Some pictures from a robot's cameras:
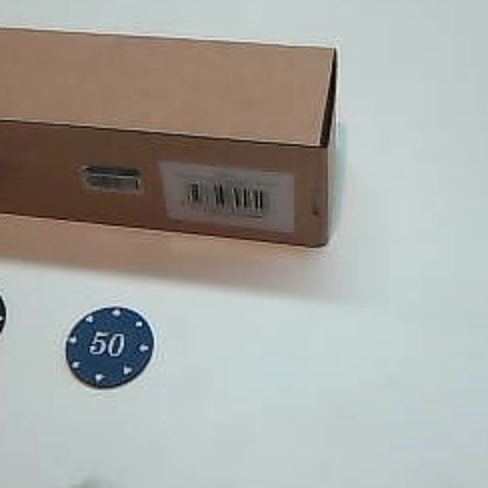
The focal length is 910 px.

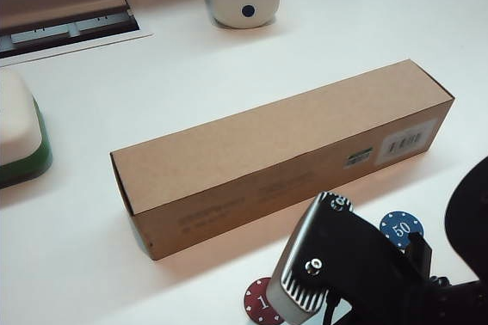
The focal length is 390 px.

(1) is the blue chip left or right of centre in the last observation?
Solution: Right
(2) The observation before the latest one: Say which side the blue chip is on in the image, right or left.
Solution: Left
